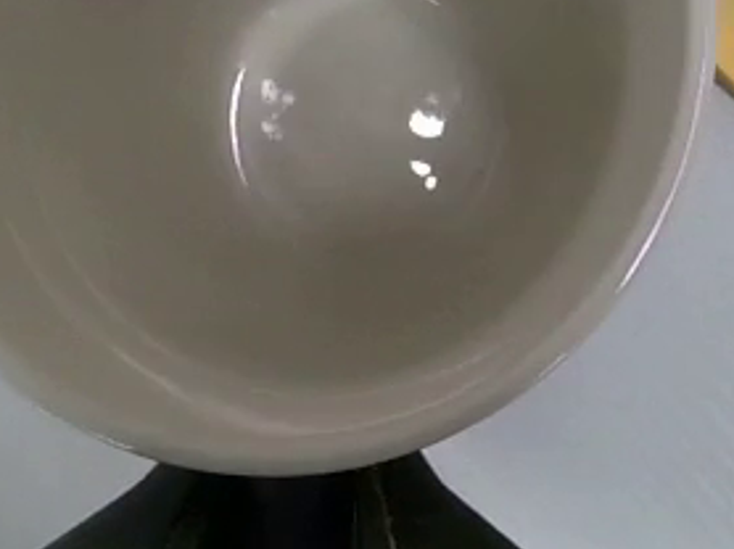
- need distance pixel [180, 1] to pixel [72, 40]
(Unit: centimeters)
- about 1.6 centimeters
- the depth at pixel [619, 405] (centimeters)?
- about 18.6 centimeters
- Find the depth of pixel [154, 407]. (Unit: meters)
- about 0.110 meters
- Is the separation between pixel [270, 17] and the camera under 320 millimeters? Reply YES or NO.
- YES
